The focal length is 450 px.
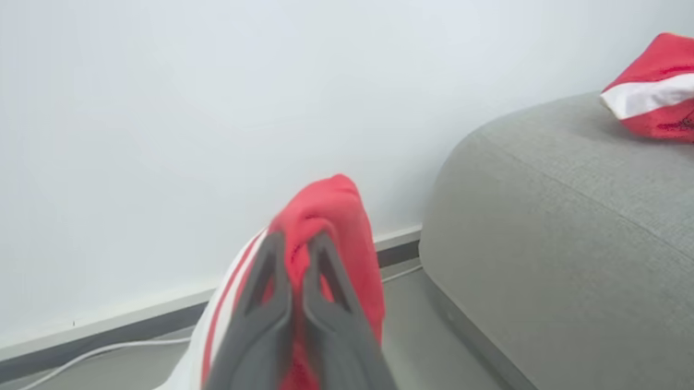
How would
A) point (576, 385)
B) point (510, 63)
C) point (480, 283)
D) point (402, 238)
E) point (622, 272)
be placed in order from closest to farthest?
point (622, 272), point (576, 385), point (480, 283), point (510, 63), point (402, 238)

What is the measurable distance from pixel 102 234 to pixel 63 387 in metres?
0.26

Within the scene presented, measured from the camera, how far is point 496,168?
1.833 feet

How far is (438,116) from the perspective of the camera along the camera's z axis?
2.490ft

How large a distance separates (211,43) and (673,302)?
1.737ft

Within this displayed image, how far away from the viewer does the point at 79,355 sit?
0.66m

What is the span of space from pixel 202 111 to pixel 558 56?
0.61 m

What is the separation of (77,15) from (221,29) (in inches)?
6.12

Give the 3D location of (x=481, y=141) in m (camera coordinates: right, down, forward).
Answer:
(0.174, -0.069, 0.601)

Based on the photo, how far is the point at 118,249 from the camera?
0.62 m

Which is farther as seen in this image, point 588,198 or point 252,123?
point 252,123

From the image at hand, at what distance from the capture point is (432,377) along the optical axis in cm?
67.9

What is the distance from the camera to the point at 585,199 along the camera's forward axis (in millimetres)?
466

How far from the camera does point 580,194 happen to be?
1.550 feet

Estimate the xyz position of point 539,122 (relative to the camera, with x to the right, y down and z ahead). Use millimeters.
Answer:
(240, -91, 583)

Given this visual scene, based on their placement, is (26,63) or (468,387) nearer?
(26,63)

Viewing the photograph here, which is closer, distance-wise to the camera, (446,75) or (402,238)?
(446,75)

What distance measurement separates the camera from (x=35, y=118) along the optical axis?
0.48 metres

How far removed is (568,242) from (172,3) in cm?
49.0

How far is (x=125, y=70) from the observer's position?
0.50 meters

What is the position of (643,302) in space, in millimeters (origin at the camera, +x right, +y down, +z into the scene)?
(258, 94, 403)

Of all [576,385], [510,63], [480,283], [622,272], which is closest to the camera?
[622,272]

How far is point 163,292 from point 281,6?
0.46 metres
